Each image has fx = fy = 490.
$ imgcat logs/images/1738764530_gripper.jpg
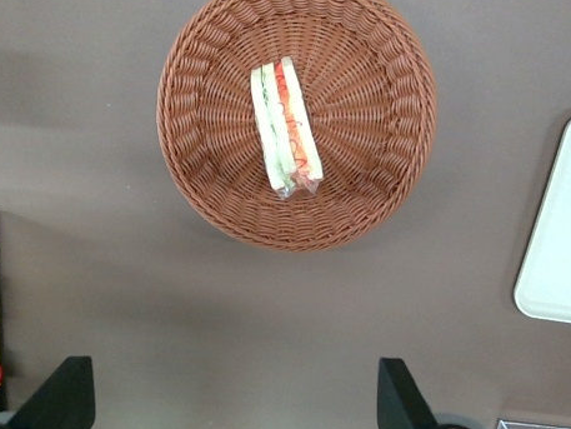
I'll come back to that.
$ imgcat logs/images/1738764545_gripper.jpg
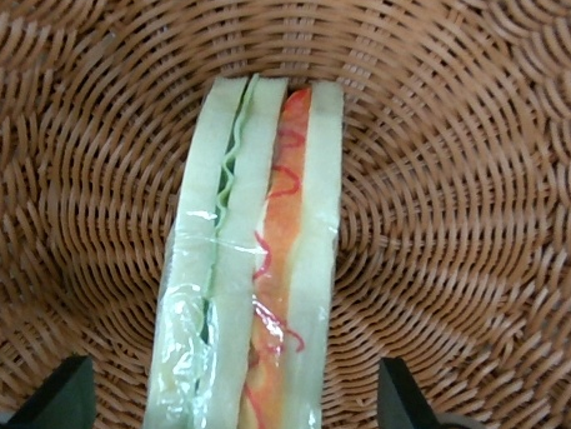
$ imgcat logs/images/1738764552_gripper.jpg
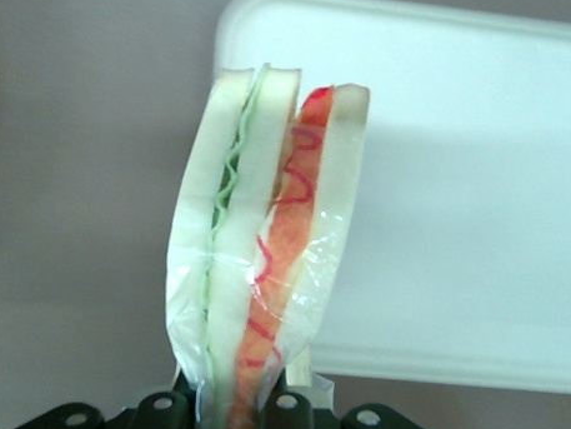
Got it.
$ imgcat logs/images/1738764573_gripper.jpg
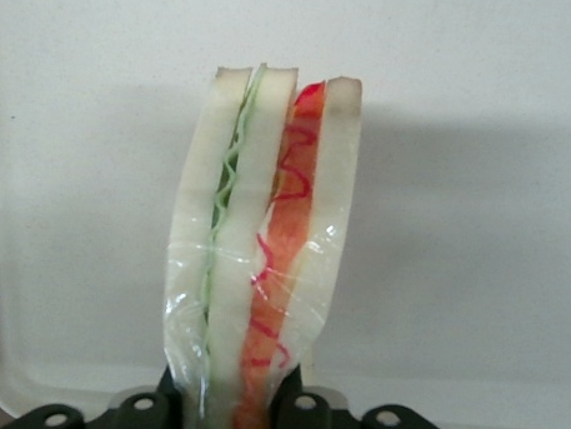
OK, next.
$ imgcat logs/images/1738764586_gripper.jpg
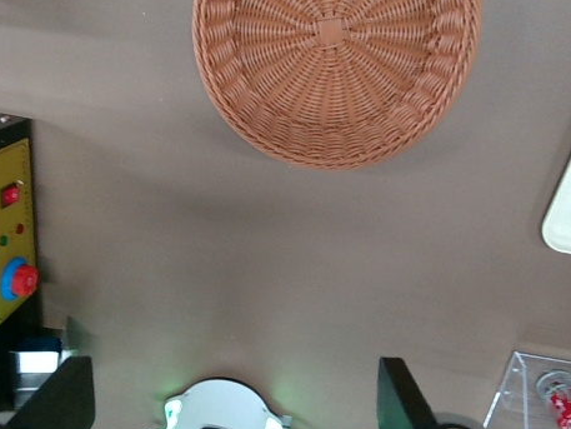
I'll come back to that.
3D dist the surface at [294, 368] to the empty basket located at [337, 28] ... 19 inches.
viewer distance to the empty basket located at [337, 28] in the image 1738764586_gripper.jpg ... 21 inches.
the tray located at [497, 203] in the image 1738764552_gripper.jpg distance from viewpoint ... 14 inches.
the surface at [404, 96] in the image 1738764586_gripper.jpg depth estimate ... 22 inches.
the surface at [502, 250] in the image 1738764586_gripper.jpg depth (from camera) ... 25 inches.
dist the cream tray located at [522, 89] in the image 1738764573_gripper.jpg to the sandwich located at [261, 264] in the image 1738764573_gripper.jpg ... 6 inches.
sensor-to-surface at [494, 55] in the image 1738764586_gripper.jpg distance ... 21 inches.
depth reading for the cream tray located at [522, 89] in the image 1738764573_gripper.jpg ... 8 inches.
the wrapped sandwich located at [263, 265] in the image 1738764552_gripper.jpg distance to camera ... 5 inches.
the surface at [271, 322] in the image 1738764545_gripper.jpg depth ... 5 inches.
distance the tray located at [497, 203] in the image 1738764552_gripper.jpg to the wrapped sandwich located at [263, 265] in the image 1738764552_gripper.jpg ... 10 inches.
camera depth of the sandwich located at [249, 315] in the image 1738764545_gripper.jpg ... 5 inches.
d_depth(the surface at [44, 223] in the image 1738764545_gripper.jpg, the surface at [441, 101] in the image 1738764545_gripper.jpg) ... 1 inch.
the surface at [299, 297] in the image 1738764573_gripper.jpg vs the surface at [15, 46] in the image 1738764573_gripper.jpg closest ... The surface at [299, 297] in the image 1738764573_gripper.jpg.
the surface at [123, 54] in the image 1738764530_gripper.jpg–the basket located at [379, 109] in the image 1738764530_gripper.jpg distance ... 12 inches.
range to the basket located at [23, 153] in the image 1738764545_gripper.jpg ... 8 inches.
